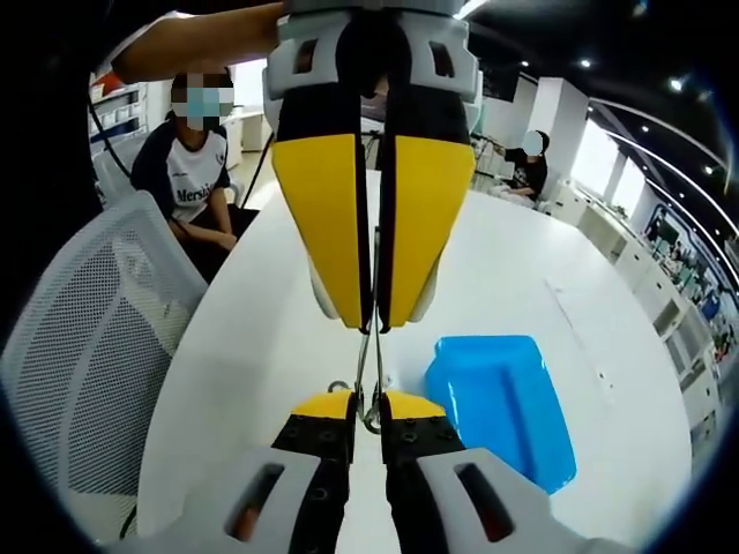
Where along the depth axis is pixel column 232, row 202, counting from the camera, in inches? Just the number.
35.9
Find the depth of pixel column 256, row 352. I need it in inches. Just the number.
8.7
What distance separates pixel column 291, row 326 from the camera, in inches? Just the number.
10.0
